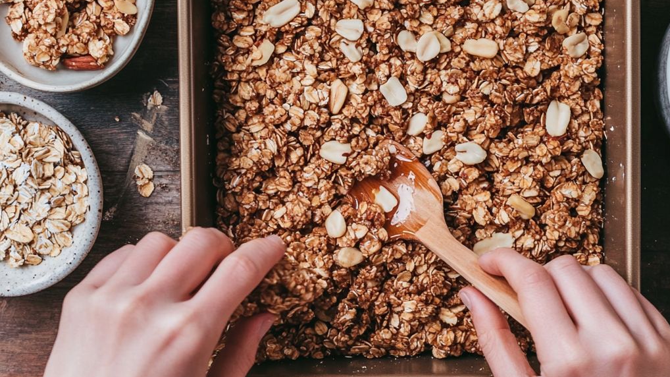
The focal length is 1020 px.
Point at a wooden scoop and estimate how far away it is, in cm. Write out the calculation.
Pixel: (432, 225)
Edge pixels: (388, 178), (526, 326)
Size in pixels = sqrt((526 - 388)^2 + (326 - 178)^2) = 202 px
Actual size: about 9.9 cm
Depth = focal length * actual size / size in pixels = 1020 * 9.9 / 202 = 50.0 cm
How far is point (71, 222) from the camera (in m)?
0.513
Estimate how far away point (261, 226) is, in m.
0.503
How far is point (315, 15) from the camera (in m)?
0.510
